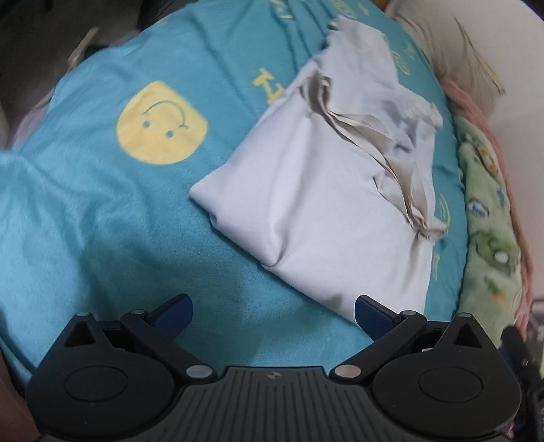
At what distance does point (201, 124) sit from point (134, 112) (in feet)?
0.178

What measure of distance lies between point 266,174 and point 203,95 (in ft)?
0.288

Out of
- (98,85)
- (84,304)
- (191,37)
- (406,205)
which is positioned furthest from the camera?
(406,205)

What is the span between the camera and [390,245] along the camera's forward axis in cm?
24.6

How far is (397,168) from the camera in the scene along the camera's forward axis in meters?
0.259

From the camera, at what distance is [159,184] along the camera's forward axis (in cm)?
15.2

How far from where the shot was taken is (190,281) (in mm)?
152

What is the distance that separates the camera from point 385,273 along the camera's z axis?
0.234 metres

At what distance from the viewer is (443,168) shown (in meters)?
0.479

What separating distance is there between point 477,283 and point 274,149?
52.1 cm

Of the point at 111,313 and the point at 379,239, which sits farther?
the point at 379,239

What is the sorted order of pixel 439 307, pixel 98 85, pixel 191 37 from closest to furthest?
pixel 98 85, pixel 191 37, pixel 439 307

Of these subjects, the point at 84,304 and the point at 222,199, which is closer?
the point at 84,304

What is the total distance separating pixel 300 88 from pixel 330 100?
33mm

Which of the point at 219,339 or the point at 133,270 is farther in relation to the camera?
the point at 219,339

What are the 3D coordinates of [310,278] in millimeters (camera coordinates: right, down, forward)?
(26, 30, 188)

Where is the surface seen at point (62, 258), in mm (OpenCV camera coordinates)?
(-125, 12, 110)

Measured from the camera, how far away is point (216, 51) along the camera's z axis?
194 millimetres

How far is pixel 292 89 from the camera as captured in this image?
225 mm

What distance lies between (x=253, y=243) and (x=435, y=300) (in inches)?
15.30

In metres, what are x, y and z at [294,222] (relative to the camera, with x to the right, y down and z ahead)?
(0.015, -0.012, 0.191)

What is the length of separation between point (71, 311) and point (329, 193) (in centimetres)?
21.3

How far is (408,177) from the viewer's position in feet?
0.853
